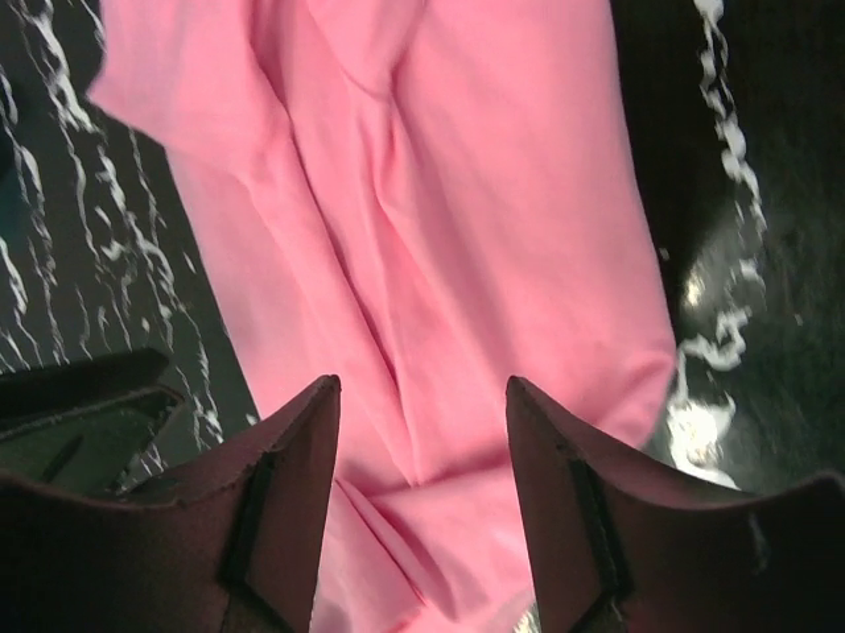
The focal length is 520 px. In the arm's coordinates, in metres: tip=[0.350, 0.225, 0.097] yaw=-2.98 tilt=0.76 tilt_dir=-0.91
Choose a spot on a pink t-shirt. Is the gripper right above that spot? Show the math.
Pink t-shirt: pixel (403, 172)
Going straight down, the gripper lands at: (495, 334)
Offset right in the picture ≈ -0.039 m
Offset up in the picture ≈ 0.066 m
Picture right, in the arm's axes = (cos(yaw), sin(yaw)) = (cos(-2.98), sin(-2.98)) = (-0.987, -0.161)
Picture up, in the arm's axes = (-sin(yaw), cos(yaw)) = (0.161, -0.987)
Move = offset right × picture right + offset up × picture up = -0.039 × (-0.987, -0.161) + 0.066 × (0.161, -0.987) = (0.049, -0.059) m
Target = tip + move = (0.350, 0.225) + (0.049, -0.059) = (0.399, 0.166) m
Length of the move = √(0.049² + (-0.059)²) = 0.077 m
Lined up (within 0.02 m)? 0.077 ≥ 0.02, so no
